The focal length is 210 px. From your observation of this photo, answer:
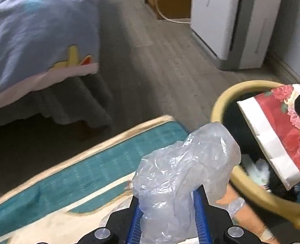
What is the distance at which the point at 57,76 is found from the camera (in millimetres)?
343

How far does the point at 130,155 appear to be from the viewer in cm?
29.1

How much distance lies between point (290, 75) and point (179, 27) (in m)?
0.705

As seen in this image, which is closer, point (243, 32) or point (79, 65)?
point (79, 65)

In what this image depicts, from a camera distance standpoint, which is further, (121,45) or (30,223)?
(121,45)

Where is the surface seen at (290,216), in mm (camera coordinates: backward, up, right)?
(-190, -111, 167)

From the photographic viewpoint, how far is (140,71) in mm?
848

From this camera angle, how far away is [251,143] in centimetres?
44.3

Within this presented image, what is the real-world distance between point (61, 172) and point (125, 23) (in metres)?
1.209

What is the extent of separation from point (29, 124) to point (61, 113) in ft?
1.023

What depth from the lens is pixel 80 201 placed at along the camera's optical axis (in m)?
0.250

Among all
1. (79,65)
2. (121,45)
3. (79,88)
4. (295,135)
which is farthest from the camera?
(121,45)

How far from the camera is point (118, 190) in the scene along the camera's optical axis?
259 millimetres

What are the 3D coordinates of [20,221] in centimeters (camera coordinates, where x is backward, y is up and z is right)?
(-22.7, -13.1, -18.6)

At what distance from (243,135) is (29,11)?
19.13 inches

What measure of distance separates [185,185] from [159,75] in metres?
0.730

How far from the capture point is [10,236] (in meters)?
0.213

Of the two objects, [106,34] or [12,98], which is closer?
[12,98]

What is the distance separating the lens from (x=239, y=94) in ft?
1.114

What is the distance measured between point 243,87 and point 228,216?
0.307 metres

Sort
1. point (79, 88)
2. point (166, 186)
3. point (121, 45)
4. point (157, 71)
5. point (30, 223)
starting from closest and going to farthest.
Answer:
point (166, 186)
point (30, 223)
point (79, 88)
point (157, 71)
point (121, 45)

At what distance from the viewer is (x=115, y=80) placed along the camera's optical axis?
2.658 ft

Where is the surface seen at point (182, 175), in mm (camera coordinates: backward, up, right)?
(-124, -33, 20)
